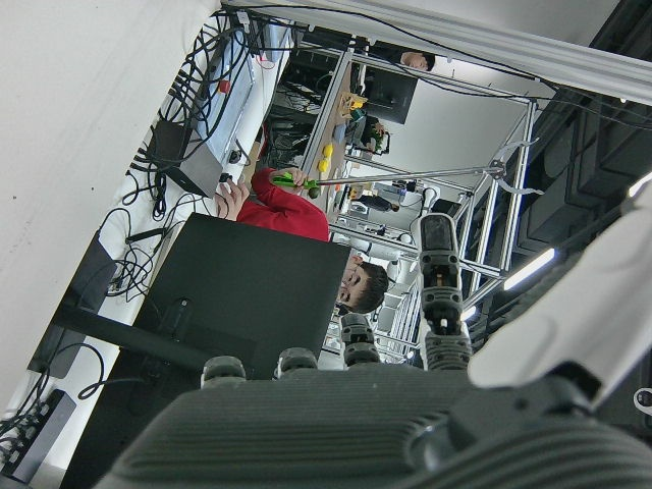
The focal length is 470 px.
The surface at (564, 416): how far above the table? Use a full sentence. Relative to the table, the height of the surface at (564, 416) is 407 millimeters.
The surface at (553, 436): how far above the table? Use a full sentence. Relative to the table, the height of the surface at (553, 436) is 405 millimeters.
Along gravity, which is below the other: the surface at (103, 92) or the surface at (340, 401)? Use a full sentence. Of the surface at (103, 92) and the surface at (340, 401), the surface at (103, 92) is lower.
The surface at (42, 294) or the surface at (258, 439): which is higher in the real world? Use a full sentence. The one that's higher is the surface at (258, 439).
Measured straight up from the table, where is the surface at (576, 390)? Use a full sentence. The surface at (576, 390) is 410 millimeters above the table.
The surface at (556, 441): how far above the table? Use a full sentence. Measured up from the table, the surface at (556, 441) is at 405 millimeters.
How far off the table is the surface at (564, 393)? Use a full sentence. Measured up from the table, the surface at (564, 393) is at 407 millimeters.
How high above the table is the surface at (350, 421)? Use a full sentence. The surface at (350, 421) is 374 millimeters above the table.
